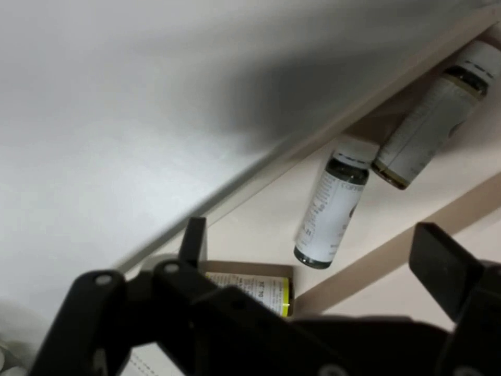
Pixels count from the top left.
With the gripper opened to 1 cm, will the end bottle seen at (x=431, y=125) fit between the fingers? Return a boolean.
False

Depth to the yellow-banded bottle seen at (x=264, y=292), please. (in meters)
Around 0.240 m

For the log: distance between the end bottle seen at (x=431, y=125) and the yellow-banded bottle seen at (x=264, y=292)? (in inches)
Around 5.3 in

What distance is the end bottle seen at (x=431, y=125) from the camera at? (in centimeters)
Around 19.4 cm

